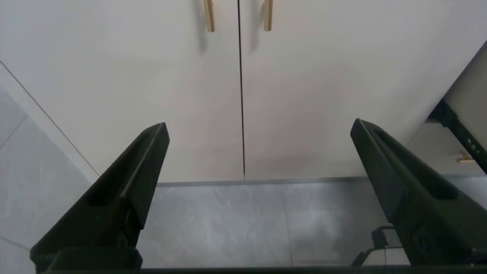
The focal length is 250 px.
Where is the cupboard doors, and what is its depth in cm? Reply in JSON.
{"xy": [305, 90], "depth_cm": 45.5}
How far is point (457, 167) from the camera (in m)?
0.672
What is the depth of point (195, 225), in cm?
68.7
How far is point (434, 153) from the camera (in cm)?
61.8
